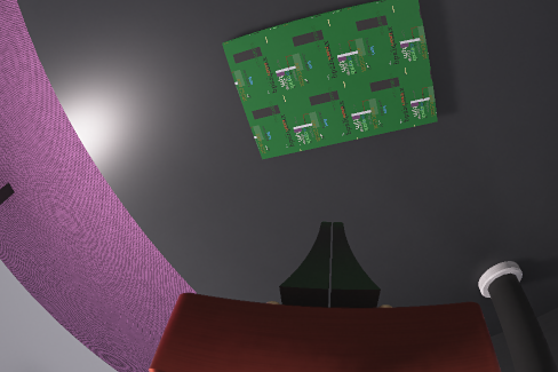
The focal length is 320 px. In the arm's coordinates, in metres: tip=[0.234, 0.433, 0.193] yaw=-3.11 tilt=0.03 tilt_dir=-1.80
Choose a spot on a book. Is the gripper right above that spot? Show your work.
Book: pixel (334, 76)
Where the gripper would land: (334, 82)
Gap right in the image ≈ -0.001 m
Gap up in the image ≈ 0.008 m
Image right, in the arm's axes = (cos(yaw), sin(yaw)) = (cos(-3.11), sin(-3.11)) = (-1.000, -0.032)
Image up, in the arm's axes = (-sin(yaw), cos(yaw)) = (0.032, -1.000)
Move = gap right * image right + gap up * image up = -0.001 * (-1.000, -0.032) + 0.008 * (0.032, -1.000) = (0.001, -0.008) m
New position = tip + move = (0.234, 0.433) + (0.001, -0.008) = (0.235, 0.425) m
Length of the move = sqrt(0.001^2 + (-0.008)^2) = 0.008 m
Lined up (within 0.02 m)? 0.008 < 0.02, so yes
